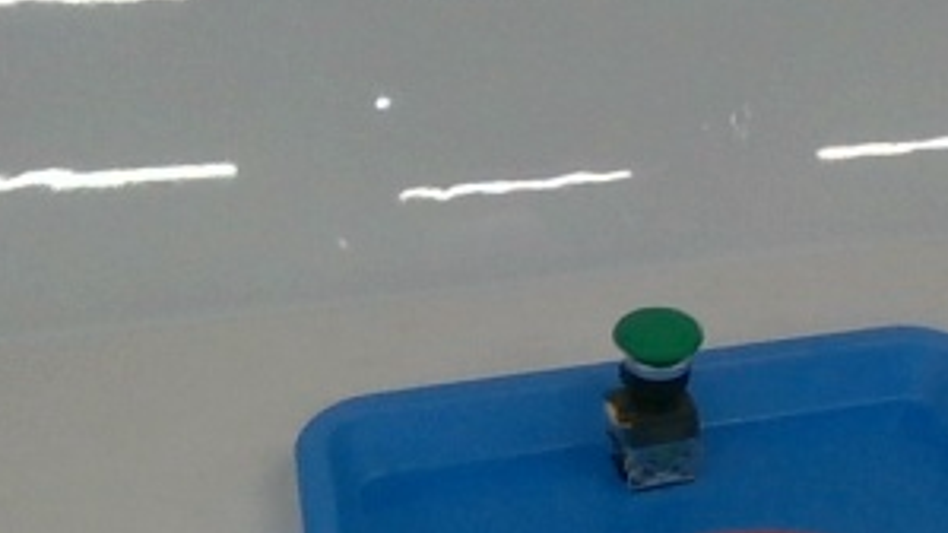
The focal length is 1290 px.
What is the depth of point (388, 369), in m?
0.645
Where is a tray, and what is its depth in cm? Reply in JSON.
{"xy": [461, 502], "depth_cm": 55.6}
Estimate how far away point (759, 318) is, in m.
0.700
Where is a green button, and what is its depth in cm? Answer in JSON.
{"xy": [661, 337], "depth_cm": 53.1}
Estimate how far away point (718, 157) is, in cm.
75.3
